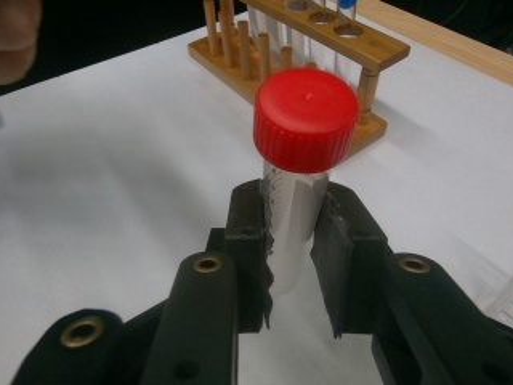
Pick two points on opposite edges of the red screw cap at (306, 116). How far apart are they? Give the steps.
True size ≈ 1.7 cm
Endpoints: (306, 69), (306, 172)
Size in pixels = 172 − 69 = 103 px
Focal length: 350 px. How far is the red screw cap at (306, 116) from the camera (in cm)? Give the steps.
Distance = focal length × true size ÷ size in pixels = 350 × 1.7 ÷ 103 = 5.8 cm
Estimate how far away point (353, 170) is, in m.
0.29
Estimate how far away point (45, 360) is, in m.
0.05
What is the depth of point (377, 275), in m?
0.08
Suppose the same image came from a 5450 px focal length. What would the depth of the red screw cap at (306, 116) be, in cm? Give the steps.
Distance = focal length × true size ÷ size in pixels = 5450 × 1.7 ÷ 103 = 90.0 cm
